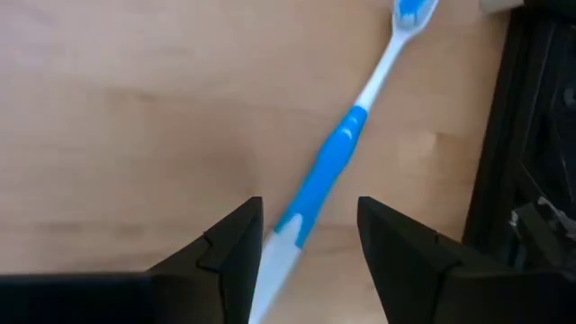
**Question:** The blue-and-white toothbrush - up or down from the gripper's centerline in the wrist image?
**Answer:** Up.

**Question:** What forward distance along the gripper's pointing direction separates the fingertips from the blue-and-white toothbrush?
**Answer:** About 1.5cm.

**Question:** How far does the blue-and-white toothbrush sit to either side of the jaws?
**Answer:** Right: 0.8cm.

